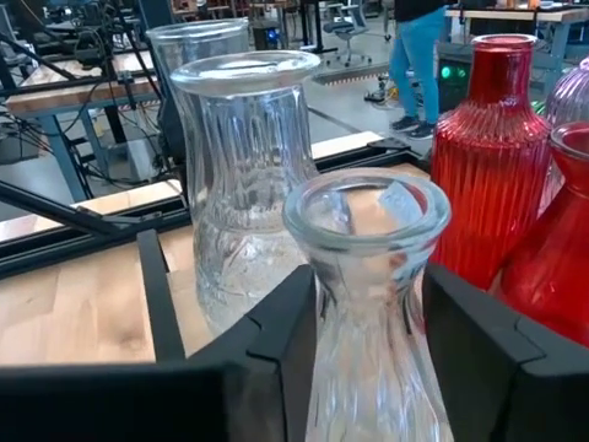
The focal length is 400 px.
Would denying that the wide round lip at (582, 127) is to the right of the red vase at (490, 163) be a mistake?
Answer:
yes
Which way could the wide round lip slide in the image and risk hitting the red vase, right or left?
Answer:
left
